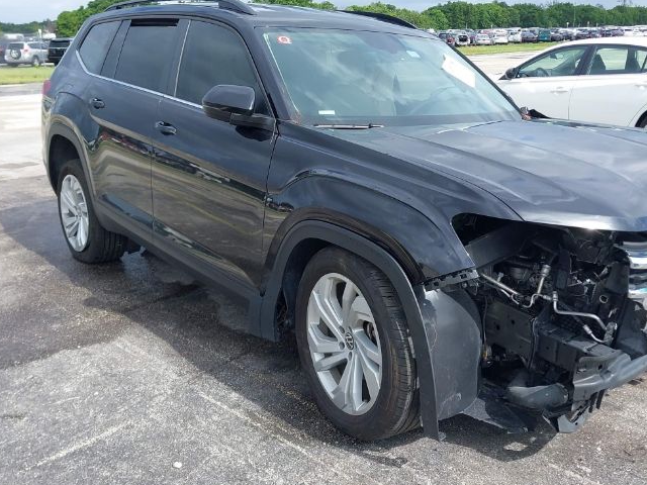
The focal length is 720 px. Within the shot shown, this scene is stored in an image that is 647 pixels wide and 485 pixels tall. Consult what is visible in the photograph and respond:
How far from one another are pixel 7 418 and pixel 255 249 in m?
1.48

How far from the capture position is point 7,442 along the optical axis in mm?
3374

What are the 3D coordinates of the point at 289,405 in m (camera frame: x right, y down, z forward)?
(-0.17, 0.83, 3.65)

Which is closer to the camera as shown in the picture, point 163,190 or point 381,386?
point 381,386

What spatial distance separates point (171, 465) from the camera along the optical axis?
3.16m

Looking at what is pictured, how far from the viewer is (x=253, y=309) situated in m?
3.73

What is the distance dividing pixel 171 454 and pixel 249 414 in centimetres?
46

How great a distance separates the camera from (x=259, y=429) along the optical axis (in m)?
3.43

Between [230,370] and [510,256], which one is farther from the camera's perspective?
[230,370]

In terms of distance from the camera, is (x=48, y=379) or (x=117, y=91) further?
(x=117, y=91)

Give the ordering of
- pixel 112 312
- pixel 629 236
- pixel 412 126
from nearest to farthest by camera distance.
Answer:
pixel 629 236 → pixel 412 126 → pixel 112 312

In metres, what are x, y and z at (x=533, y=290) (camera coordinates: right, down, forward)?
(0.85, 0.19, 2.90)

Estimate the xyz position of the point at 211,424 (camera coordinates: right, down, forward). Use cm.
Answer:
(-54, 88, 349)

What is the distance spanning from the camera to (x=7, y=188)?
9.02 m

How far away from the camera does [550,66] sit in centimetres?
1000

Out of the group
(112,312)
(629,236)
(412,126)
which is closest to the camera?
(629,236)

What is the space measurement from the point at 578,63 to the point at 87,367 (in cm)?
796

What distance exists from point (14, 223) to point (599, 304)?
20.2 ft

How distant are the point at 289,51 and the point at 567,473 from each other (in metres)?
2.54

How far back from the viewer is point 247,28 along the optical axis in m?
4.01

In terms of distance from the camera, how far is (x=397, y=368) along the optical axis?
295cm

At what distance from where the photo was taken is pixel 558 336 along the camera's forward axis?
9.25 ft

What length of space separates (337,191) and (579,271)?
1.07 m
